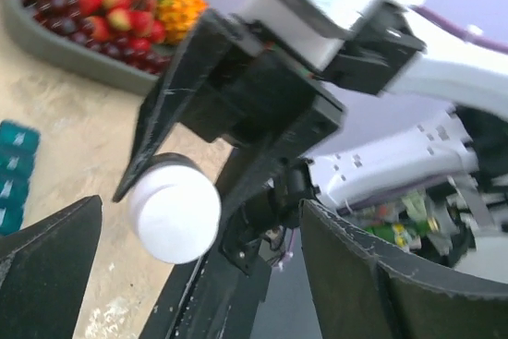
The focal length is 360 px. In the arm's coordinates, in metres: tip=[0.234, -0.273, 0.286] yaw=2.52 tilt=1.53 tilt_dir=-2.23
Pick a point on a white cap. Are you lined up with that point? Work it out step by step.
White cap: pixel (174, 206)
Spot straight below the gripper: (149, 232)
Error right in the image ≈ 0.005 m
Error up in the image ≈ 0.011 m
Image right, in the arm's axes = (cos(yaw), sin(yaw)) = (cos(2.52), sin(2.52)) = (-0.813, 0.582)
Image up, in the arm's axes = (-sin(yaw), cos(yaw)) = (-0.582, -0.813)
Move = error right · image right + error up · image up = 0.005 · (-0.813, 0.582) + 0.011 · (-0.582, -0.813) = (-0.010, -0.006) m
Target = tip + move = (0.234, -0.273) + (-0.010, -0.006) = (0.224, -0.279) m
Distance to move = √((-0.010)² + (-0.006)²) = 0.012 m
Lined up (within 0.02 m)? 0.012 < 0.02, so yes
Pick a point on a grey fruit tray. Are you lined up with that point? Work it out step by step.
Grey fruit tray: pixel (41, 43)
Spot straight below the gripper: (149, 232)
Error right in the image ≈ -0.065 m
Error up in the image ≈ 0.278 m
Image right, in the arm's axes = (cos(yaw), sin(yaw)) = (cos(2.52), sin(2.52)) = (-0.813, 0.582)
Image up, in the arm's axes = (-sin(yaw), cos(yaw)) = (-0.582, -0.813)
Move = error right · image right + error up · image up = -0.065 · (-0.813, 0.582) + 0.278 · (-0.582, -0.813) = (-0.109, -0.264) m
Target = tip + move = (0.234, -0.273) + (-0.109, -0.264) = (0.125, -0.537) m
Distance to move = √((-0.109)² + (-0.264)²) = 0.286 m
Lined up (within 0.02 m)? 0.286 ≥ 0.02, so no
